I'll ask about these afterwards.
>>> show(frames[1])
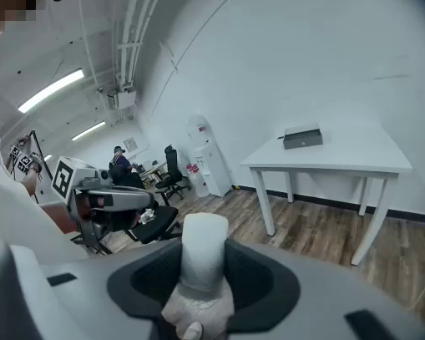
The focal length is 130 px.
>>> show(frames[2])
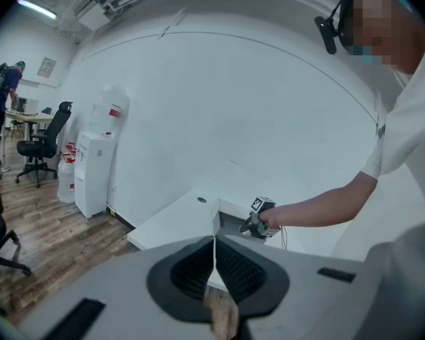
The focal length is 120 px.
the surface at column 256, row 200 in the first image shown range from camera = 151 centimetres
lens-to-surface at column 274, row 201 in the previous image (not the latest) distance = 135 centimetres
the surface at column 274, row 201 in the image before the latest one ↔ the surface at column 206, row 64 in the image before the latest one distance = 171 centimetres
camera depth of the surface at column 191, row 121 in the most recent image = 80 centimetres
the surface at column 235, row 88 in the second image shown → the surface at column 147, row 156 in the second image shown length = 84 centimetres
